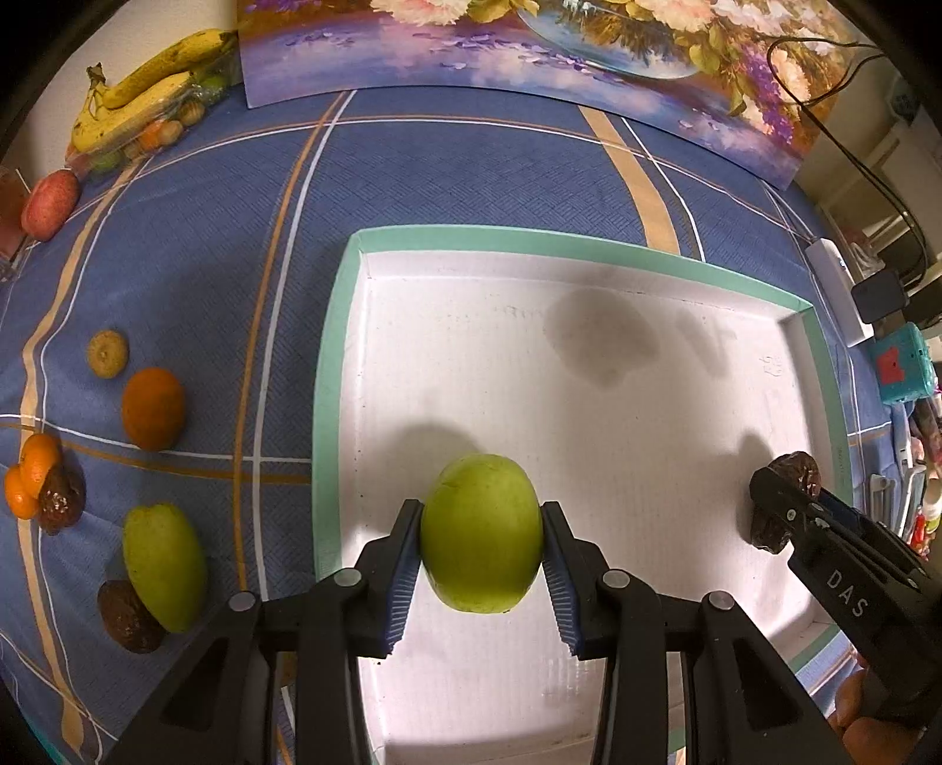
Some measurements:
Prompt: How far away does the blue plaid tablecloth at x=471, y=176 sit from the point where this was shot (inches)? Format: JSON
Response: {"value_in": 6.7}

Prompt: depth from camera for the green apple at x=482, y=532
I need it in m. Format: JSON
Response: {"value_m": 0.095}

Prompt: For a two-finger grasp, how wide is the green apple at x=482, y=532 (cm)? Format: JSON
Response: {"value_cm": 3.6}

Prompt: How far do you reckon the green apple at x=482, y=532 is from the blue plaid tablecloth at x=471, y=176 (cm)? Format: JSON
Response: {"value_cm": 18.2}

